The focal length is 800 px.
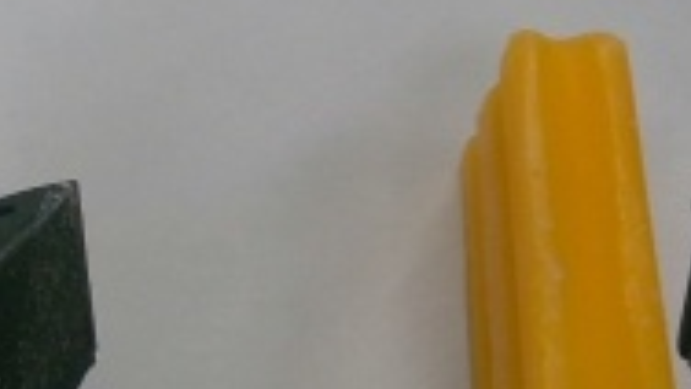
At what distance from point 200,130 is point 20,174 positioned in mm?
57

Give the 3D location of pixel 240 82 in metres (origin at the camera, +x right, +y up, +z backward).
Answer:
(-0.034, 0.036, -0.264)

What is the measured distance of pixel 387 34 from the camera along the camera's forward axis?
273 mm

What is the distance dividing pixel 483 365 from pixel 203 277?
8.5cm

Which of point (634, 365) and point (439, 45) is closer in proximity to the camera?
point (634, 365)

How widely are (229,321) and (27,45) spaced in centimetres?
11.8

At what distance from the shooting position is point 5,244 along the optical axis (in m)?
0.09

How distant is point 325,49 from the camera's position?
27.0 centimetres

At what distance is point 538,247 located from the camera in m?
0.17

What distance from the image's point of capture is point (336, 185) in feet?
0.82

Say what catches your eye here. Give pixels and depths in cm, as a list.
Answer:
- yellow block (567, 291): 16.6 cm

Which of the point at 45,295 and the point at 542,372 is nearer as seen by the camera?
the point at 45,295

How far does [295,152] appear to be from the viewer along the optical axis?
254 millimetres

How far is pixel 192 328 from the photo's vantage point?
230 mm

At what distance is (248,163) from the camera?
25.2 cm

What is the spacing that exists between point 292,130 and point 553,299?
11.8 centimetres

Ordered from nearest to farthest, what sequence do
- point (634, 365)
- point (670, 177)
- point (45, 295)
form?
point (45, 295)
point (634, 365)
point (670, 177)

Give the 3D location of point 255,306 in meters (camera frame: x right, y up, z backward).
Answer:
(-0.027, -0.033, -0.233)
